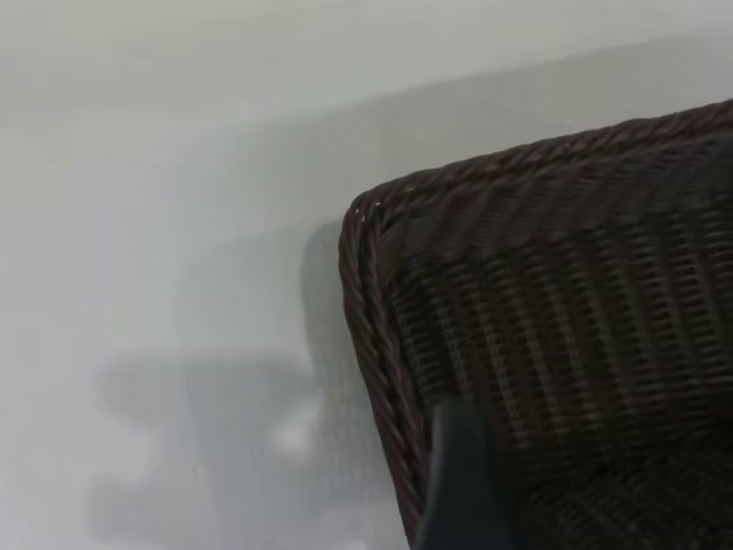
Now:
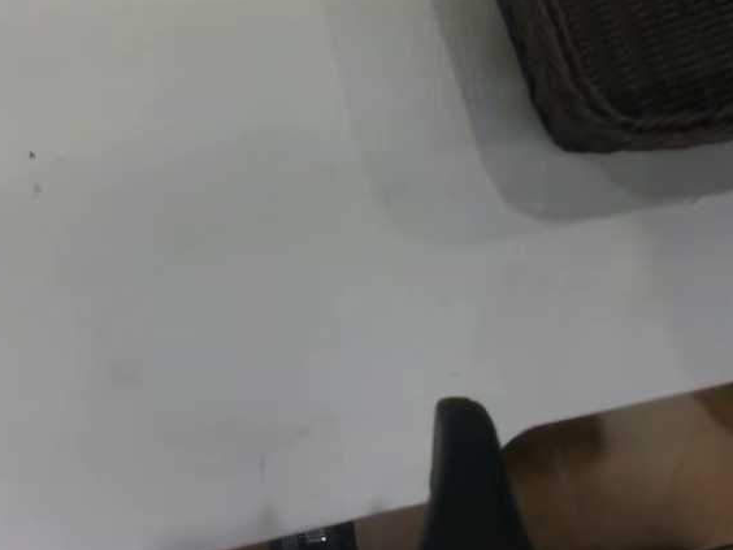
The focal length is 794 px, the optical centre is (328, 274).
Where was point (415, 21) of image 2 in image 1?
[281, 354]
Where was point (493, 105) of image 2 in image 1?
[365, 458]
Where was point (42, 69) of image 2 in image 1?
out of view
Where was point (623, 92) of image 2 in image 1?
[505, 449]
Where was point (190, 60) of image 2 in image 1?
[16, 416]
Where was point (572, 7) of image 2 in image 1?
[454, 343]
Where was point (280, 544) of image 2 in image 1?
out of view
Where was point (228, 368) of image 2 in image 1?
out of view
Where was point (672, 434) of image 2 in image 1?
out of view
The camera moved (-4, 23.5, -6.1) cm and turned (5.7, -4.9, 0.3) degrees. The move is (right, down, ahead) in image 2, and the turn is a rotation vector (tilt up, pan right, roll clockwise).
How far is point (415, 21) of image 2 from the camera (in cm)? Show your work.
Match in image 1: (281, 354)
Lens distortion: small
Corrected for the turn = (281, 354) rotated by (-5.7, 4.9, -0.3) degrees = (349, 435)
Disparity in y = 435 - 21 = 414 px
Pixels from centre = 435 - 274 = 161 px
Depth = (focal length * move down - pixels from centre * move ahead) / disparity = (794 * 23.5 - 161 * (-6.1)) / 414 = (18659 - (-982.1)) / 414 = 19641.1 / 414 = 47.4 cm
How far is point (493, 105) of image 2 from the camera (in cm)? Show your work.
Match in image 1: (365, 458)
Lens distortion: small
Corrected for the turn = (365, 458) rotated by (-5.7, 4.9, -0.3) degrees = (437, 545)
Disparity in y = 545 - 105 = 440 px
Pixels from centre = 545 - 274 = 271 px
Depth = (focal length * move down - pixels from centre * move ahead) / disparity = (794 * 23.5 - 271 * (-6.1)) / 440 = (18659 - (-1653.1)) / 440 = 20312.1 / 440 = 46.2 cm
